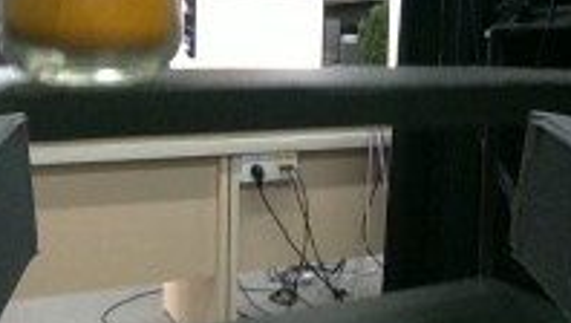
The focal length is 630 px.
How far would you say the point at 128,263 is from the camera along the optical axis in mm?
1517

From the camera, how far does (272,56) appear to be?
6.489 ft

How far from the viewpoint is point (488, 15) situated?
127.6cm

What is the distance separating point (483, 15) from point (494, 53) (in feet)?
0.257

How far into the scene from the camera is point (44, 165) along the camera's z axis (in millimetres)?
1377

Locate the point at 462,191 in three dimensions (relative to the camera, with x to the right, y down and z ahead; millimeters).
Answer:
(382, 62, 1421)

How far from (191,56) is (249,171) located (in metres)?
0.453

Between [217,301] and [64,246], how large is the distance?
16.68 inches

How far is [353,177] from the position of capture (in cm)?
179.9

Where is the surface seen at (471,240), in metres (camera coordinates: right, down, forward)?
(0.393, 0.166, 1.406)

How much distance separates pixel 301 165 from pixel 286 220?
0.498 ft

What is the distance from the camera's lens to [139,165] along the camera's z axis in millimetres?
1487

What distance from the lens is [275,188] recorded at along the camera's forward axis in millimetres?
1685

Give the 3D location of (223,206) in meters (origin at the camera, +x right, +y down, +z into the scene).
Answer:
(-0.161, 0.111, 1.600)

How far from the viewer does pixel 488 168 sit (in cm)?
133.3

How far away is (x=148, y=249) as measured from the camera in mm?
1535

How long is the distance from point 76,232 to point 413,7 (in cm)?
91.1
